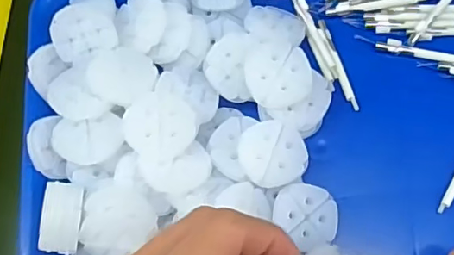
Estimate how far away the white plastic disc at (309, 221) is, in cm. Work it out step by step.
Opposite edges: (303, 182), (303, 252)
Real size ~ 3.7 cm
Size in pixels = 252 - 182 = 70 px
Focal length ~ 520 px
Distance from the camera = focal length * real size / size in pixels = 520 * 3.7 / 70 = 27.5 cm
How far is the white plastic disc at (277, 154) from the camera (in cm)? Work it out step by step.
Opposite edges: (237, 154), (308, 154)
Real size ~ 3.7 cm
Size in pixels = 308 - 237 = 71 px
Distance from the camera = focal length * real size / size in pixels = 520 * 3.7 / 71 = 27.1 cm
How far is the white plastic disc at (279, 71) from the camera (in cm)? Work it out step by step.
Opposite edges: (243, 73), (314, 73)
Real size ~ 3.8 cm
Size in pixels = 314 - 243 = 71 px
Distance from the camera = focal length * real size / size in pixels = 520 * 3.8 / 71 = 27.8 cm
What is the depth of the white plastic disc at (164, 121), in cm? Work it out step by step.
Opposite edges: (122, 126), (198, 126)
Real size ~ 3.9 cm
Size in pixels = 198 - 122 = 76 px
Distance from the camera = focal length * real size / size in pixels = 520 * 3.9 / 76 = 26.7 cm
